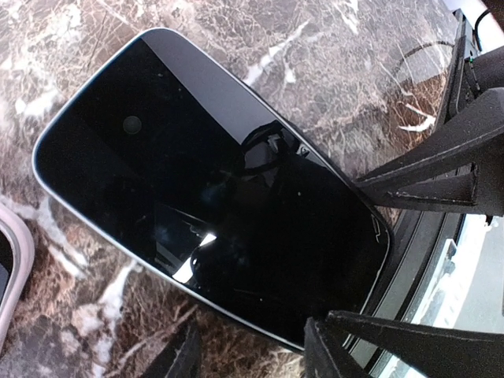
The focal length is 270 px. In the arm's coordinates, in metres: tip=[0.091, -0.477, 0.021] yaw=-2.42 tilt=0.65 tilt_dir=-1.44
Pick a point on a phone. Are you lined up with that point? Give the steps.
Phone: pixel (165, 153)
Spot straight below the gripper: (251, 333)
Gap right in the image ≈ -0.030 m
Gap up in the image ≈ 0.065 m
Image right, in the arm's axes = (cos(yaw), sin(yaw)) = (cos(-2.42), sin(-2.42)) = (-0.751, -0.661)
Image up, in the arm's axes = (-sin(yaw), cos(yaw)) = (0.661, -0.751)
Move = gap right · image right + gap up · image up = -0.030 · (-0.751, -0.661) + 0.065 · (0.661, -0.751) = (0.065, -0.029) m
Goal = tip + move = (0.091, -0.477) + (0.065, -0.029) = (0.156, -0.506) m
Length of the move = √(0.065² + (-0.029)²) = 0.071 m
Lined up (within 0.02 m)? 0.071 ≥ 0.02, so no
